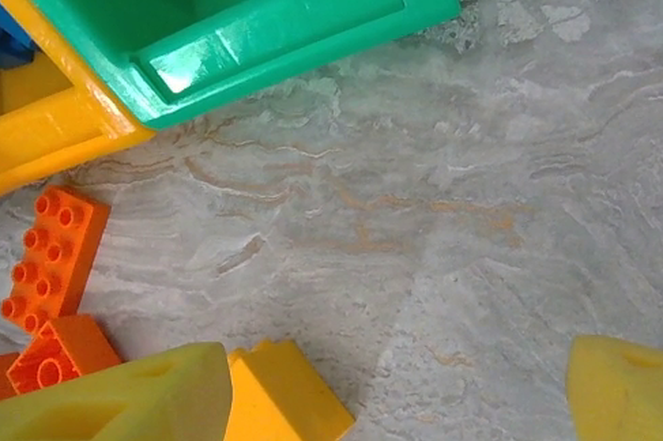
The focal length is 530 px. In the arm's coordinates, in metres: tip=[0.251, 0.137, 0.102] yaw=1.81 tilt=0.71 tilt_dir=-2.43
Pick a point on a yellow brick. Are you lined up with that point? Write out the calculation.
Yellow brick: pixel (279, 409)
Spot straight below the gripper: (497, 313)
Gap right in the image ≈ -0.063 m
Gap up in the image ≈ -0.027 m
Image right, in the arm's axes = (cos(yaw), sin(yaw)) = (cos(1.81), sin(1.81)) = (-0.237, 0.972)
Image up, in the arm's axes = (-sin(yaw), cos(yaw)) = (-0.972, -0.237)
Move = gap right × image right + gap up × image up = -0.063 × (-0.237, 0.972) + (-0.027) × (-0.972, -0.237) = (0.041, -0.055) m
Target = tip + move = (0.251, 0.137) + (0.041, -0.055) = (0.292, 0.082) m
Length of the move = √(0.041² + (-0.055)²) = 0.069 m
Lined up (within 0.02 m)? 0.069 ≥ 0.02, so no
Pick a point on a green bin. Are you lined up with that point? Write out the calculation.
Green bin: pixel (296, 7)
Spot straight below the gripper: (497, 313)
Gap right in the image ≈ -0.049 m
Gap up in the image ≈ 0.096 m
Image right, in the arm's axes = (cos(yaw), sin(yaw)) = (cos(1.81), sin(1.81)) = (-0.237, 0.972)
Image up, in the arm's axes = (-sin(yaw), cos(yaw)) = (-0.972, -0.237)
Move = gap right × image right + gap up × image up = -0.049 × (-0.237, 0.972) + 0.096 × (-0.972, -0.237) = (-0.082, -0.070) m
Target = tip + move = (0.251, 0.137) + (-0.082, -0.070) = (0.169, 0.067) m
Length of the move = √((-0.082)² + (-0.070)²) = 0.108 m
Lined up (within 0.02 m)? 0.108 ≥ 0.02, so no
